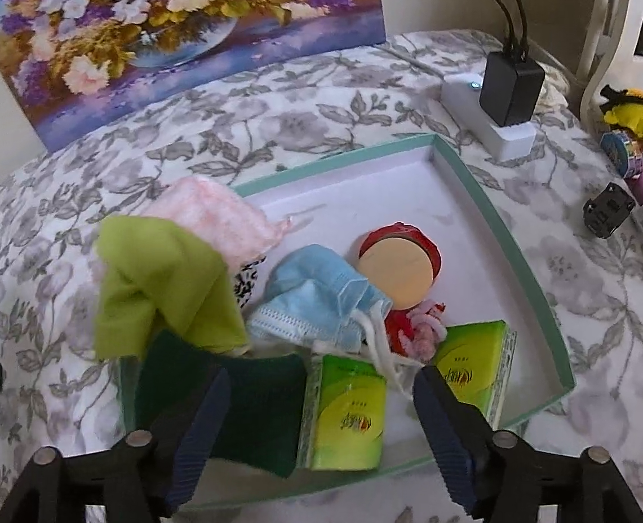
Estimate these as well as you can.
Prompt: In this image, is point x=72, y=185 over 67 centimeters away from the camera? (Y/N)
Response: N

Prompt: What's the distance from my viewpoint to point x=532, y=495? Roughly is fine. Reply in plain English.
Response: The depth is 5 centimeters.

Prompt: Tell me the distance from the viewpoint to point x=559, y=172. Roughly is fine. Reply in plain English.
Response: Roughly 28 centimeters from the viewpoint.

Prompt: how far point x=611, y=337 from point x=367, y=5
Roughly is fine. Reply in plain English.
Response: Close to 47 centimeters.

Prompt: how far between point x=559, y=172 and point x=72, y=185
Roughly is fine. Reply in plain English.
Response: Somewhere around 59 centimeters.

